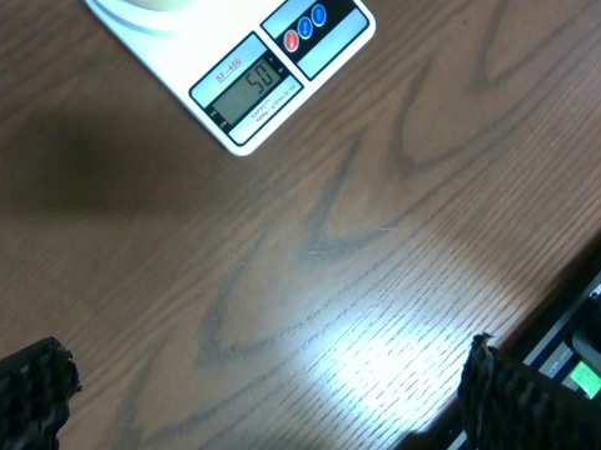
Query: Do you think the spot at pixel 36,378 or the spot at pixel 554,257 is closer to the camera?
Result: The spot at pixel 36,378
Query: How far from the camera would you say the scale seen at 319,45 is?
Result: About 30.7cm
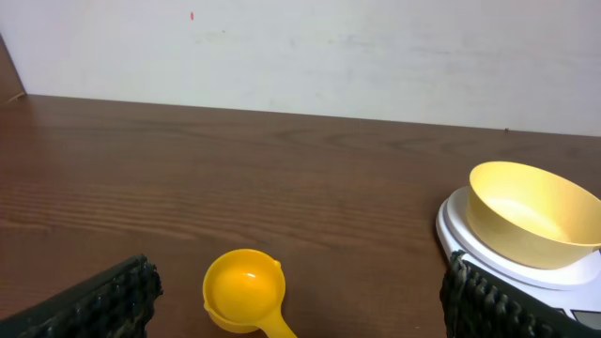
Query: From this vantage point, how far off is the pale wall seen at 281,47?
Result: About 54.3cm
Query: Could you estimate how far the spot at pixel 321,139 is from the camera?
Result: About 52.4cm
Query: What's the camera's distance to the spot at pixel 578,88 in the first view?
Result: About 35.4cm
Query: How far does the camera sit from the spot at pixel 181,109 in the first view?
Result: About 30.6cm
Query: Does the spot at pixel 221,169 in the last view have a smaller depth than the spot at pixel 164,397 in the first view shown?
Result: No
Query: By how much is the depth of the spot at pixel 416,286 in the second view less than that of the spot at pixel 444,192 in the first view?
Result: 4.6cm
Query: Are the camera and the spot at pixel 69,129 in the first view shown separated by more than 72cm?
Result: No
